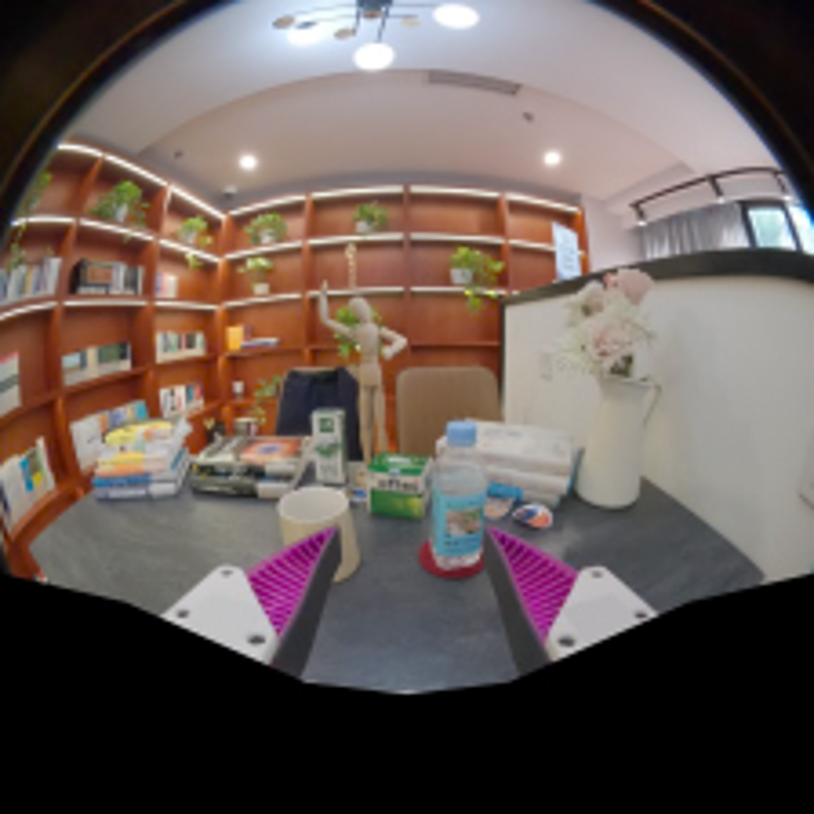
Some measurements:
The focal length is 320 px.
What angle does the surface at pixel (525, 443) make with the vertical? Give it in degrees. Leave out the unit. 87
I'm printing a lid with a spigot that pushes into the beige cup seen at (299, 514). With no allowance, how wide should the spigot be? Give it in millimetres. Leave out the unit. 73
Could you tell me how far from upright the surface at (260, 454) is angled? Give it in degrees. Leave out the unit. 88
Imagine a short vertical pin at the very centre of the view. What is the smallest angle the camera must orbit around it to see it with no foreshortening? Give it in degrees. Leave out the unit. 14
